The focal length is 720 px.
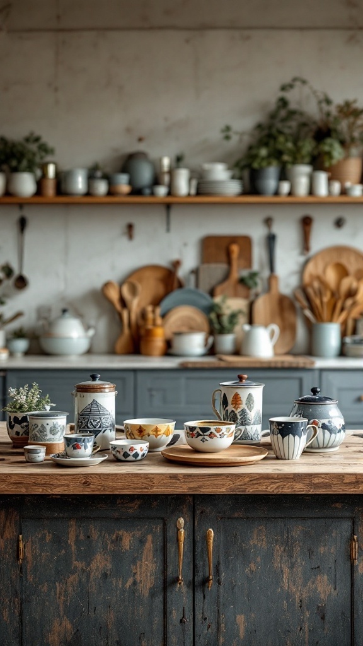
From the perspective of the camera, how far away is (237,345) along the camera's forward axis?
15.9 ft

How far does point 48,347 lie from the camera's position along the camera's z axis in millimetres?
4680

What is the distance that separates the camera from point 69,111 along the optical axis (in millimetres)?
4871

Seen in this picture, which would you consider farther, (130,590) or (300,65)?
(300,65)

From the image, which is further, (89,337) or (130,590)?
(89,337)

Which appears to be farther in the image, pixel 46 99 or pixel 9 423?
pixel 46 99

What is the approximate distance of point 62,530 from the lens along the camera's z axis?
1889 millimetres

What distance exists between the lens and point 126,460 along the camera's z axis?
1924 mm

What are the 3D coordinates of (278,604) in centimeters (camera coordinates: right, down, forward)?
(25, 74, 188)

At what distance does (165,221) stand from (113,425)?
2990mm

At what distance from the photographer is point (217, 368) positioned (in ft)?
13.8

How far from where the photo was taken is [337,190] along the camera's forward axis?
4656 mm

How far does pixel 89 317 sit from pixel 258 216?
1.34 meters

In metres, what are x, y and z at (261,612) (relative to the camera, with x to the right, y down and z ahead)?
(0.21, 0.76, 1.88)

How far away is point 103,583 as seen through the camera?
1.88 metres

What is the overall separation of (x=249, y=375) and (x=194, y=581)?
2377 mm

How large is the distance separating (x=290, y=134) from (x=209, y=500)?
3.48 metres

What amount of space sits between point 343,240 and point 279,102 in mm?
1019

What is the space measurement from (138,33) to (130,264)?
1.54 m

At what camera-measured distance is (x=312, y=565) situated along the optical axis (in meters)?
1.89

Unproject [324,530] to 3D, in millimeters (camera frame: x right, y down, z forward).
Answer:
(376, 545, 1896)
